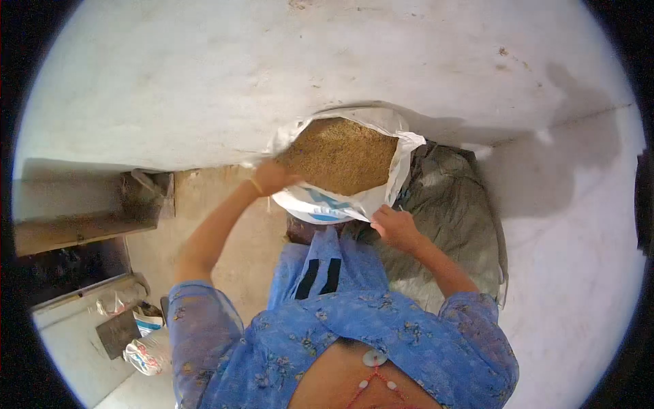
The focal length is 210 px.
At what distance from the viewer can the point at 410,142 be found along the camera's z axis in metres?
0.507

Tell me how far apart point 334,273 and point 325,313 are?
301mm

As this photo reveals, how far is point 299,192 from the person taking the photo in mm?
492

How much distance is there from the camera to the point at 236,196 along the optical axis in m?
0.389

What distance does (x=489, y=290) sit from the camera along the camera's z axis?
2.320 feet

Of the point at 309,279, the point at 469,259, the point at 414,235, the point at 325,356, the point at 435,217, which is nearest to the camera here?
the point at 325,356

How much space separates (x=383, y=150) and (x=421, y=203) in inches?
21.77

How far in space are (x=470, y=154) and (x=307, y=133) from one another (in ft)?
3.096

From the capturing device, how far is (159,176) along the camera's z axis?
4.732ft

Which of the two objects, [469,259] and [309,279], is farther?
[469,259]

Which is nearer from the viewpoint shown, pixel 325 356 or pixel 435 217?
pixel 325 356

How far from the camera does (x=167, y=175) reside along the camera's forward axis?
4.778ft

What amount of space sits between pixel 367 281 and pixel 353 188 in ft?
0.859

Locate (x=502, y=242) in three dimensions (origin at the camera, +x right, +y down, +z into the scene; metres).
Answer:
(0.841, 0.194, 0.771)

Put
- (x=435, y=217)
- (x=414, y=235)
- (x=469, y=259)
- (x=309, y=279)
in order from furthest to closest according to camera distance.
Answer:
(x=435, y=217), (x=469, y=259), (x=309, y=279), (x=414, y=235)

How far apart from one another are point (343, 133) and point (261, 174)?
25.1 centimetres

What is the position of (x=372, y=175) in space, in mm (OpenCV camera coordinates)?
(111, -75, 573)

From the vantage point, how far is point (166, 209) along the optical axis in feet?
5.036

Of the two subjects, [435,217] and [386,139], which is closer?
[386,139]

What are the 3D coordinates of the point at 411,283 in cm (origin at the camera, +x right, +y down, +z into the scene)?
(37.9, 38.4, 90.3)

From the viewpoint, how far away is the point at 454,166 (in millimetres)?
978

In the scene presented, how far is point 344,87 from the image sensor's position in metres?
0.476

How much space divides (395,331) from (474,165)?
109.5 centimetres
